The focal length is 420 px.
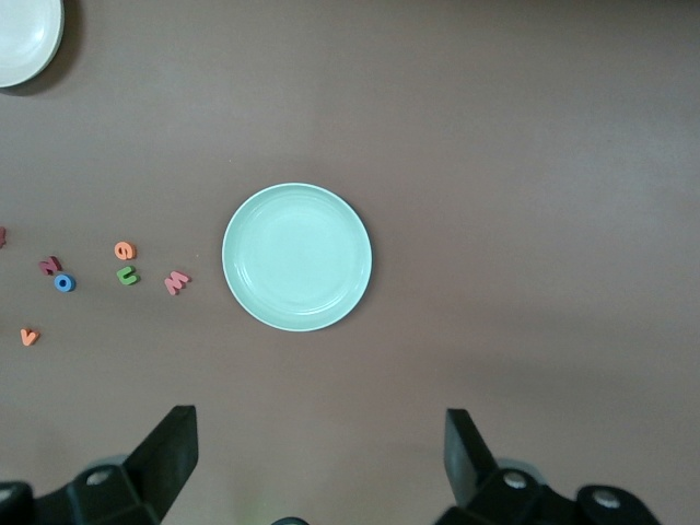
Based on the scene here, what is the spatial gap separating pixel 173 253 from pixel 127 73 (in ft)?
0.802

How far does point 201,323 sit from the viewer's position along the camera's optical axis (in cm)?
61.2

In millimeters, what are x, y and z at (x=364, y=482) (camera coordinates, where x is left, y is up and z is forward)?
(-18, -332, 639)

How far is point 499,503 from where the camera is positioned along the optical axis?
9.6 centimetres

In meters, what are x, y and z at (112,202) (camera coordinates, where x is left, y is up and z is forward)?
(0.337, 0.086, 0.589)

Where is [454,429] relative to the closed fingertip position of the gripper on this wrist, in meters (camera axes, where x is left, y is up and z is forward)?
(-0.043, 0.008, -0.031)

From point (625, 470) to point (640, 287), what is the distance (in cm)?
27.2

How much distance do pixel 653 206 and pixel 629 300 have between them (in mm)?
126

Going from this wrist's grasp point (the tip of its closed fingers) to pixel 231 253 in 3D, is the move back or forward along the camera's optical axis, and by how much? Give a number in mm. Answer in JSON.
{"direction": "forward", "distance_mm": 405}

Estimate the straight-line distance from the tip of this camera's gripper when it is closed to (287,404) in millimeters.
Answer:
491

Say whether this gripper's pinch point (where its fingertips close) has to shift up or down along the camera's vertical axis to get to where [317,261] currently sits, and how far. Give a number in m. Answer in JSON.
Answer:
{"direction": "up", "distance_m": 0.063}

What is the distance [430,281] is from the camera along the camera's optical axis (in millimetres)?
576

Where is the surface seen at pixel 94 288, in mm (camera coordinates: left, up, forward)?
(377, -35, 614)

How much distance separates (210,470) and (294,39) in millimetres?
636

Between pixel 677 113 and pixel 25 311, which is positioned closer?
pixel 677 113

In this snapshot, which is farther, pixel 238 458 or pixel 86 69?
pixel 238 458

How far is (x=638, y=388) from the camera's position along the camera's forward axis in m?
0.582

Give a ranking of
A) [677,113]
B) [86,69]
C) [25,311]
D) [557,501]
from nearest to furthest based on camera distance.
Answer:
[557,501] < [677,113] < [86,69] < [25,311]

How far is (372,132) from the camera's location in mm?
547

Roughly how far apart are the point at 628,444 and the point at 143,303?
2.378 feet

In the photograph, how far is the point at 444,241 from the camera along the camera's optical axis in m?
0.565

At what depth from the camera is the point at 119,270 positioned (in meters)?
0.600

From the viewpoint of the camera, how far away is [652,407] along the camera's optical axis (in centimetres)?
58.5

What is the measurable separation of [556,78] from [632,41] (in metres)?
0.096

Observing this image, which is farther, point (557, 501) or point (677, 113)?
point (677, 113)

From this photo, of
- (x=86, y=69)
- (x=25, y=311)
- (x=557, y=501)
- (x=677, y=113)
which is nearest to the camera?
(x=557, y=501)

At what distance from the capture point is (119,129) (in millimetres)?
570
